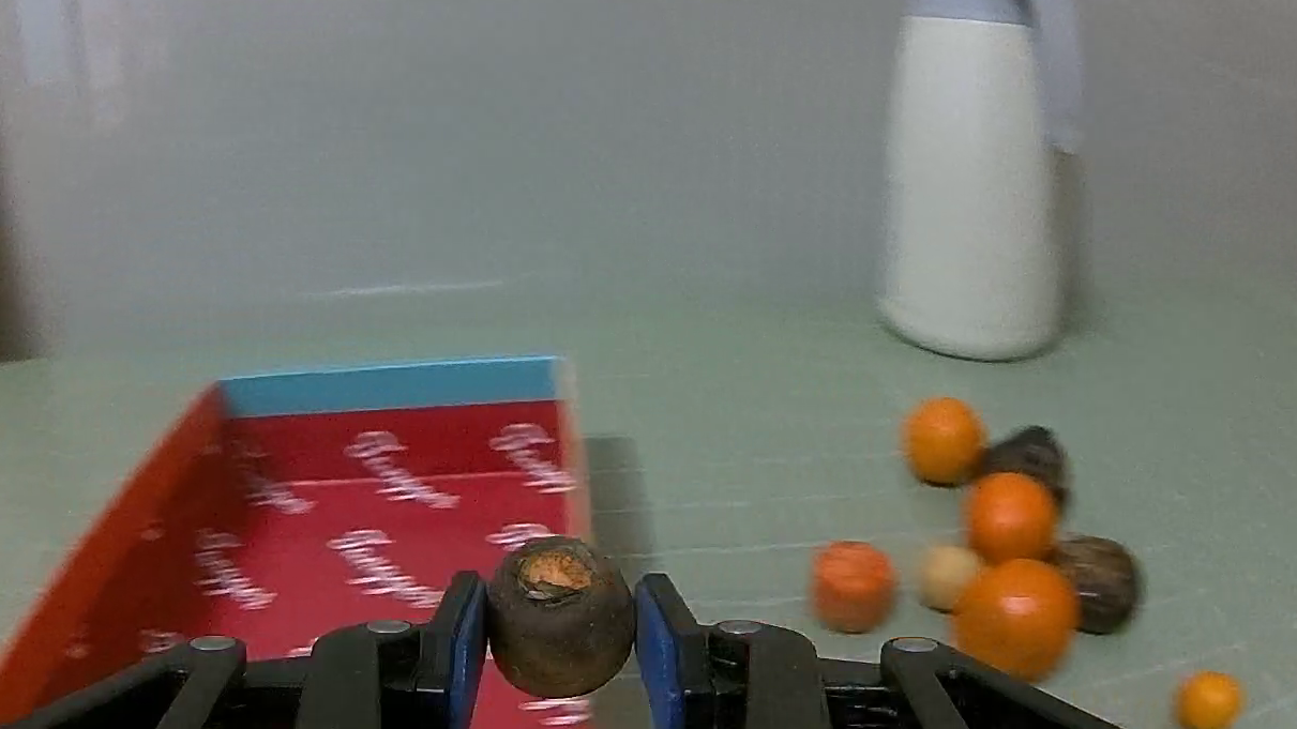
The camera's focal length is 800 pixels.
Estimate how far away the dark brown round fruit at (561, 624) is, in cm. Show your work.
True size ~ 2.8 cm
Endpoints: (561, 536), (561, 698)
Size in pixels = 698 - 536 = 162 px
Depth = focal length * true size / size in pixels = 800 * 2.8 / 162 = 13.8 cm
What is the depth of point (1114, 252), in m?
0.542
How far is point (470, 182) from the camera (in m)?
0.558
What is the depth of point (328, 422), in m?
0.361
